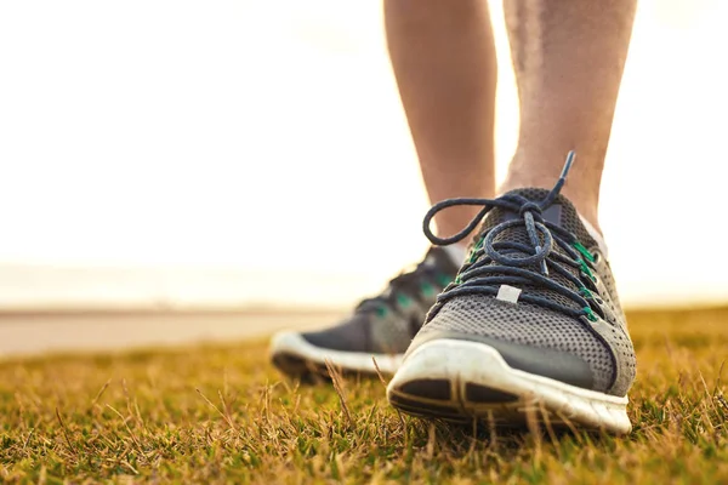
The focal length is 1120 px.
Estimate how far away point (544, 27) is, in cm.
60.4
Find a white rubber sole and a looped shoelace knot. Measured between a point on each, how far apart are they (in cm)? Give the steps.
White rubber sole: pixel (494, 391), depth ≈ 48.7 cm
Looped shoelace knot: pixel (521, 255), depth ≈ 57.0 cm
Difference across the image ≈ 6.3 cm
Depth difference = 57.0 − 48.7 = 8.3 cm
Straight-line distance = √(difference across the image² + depth difference²) = √(6.3² + 8.3²) = 10.4 cm
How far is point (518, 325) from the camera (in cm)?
52.9
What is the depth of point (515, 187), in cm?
61.2
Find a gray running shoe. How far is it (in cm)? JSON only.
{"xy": [523, 323], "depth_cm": 53.2}
